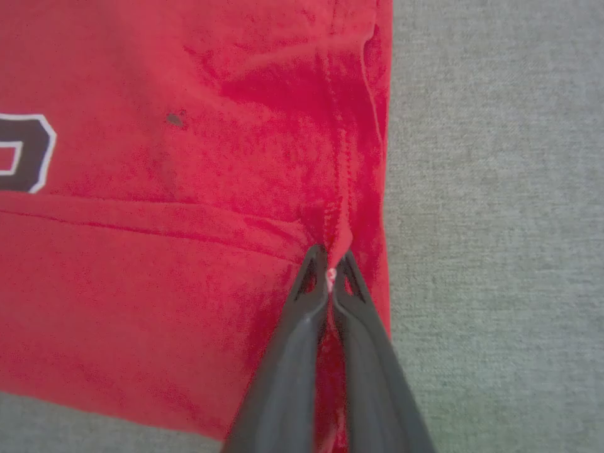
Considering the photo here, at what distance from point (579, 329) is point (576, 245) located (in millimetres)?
27

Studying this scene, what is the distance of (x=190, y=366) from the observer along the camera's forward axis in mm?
108

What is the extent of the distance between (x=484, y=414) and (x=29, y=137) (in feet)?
0.68

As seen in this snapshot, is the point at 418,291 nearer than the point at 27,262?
Yes

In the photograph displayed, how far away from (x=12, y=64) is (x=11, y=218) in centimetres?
8.0

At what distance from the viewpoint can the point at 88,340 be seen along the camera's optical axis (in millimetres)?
114

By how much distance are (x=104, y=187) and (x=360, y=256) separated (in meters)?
0.10

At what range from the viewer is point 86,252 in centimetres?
12.1

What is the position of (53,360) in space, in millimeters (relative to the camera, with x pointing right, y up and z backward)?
(-91, -50, -116)

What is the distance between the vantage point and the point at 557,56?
113 millimetres

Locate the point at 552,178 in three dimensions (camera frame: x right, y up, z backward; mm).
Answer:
(88, 17, -103)

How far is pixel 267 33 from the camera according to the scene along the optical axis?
0.13 metres

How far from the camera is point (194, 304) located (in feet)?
0.36

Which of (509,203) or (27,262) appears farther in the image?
(27,262)

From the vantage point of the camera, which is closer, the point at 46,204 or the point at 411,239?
the point at 411,239

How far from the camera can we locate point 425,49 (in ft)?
0.40

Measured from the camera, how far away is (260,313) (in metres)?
0.11

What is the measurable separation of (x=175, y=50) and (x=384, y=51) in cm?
8.7

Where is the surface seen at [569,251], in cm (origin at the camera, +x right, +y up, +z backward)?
(8.9, -0.8, -9.8)

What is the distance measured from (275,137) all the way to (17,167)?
0.374 ft

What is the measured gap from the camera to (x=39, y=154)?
0.13m
